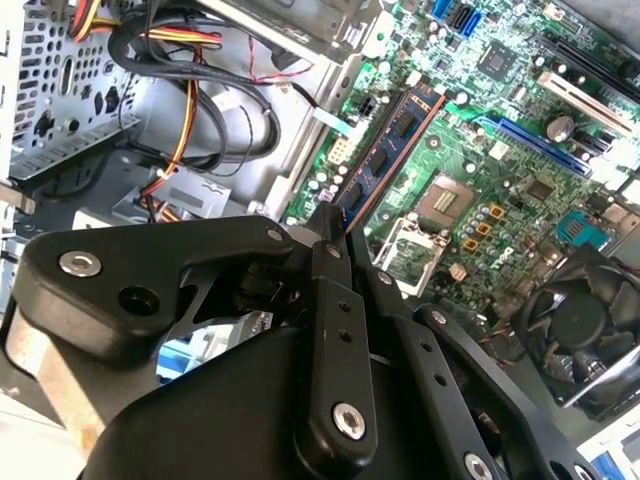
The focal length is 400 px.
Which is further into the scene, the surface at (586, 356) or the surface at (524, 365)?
The surface at (524, 365).
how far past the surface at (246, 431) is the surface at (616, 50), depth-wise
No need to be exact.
23 centimeters.
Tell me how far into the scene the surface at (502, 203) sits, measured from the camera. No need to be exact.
35 centimeters.
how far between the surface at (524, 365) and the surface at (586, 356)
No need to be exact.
8 centimeters.
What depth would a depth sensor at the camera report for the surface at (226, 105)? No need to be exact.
32 centimeters.
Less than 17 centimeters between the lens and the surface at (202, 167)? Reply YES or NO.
NO.
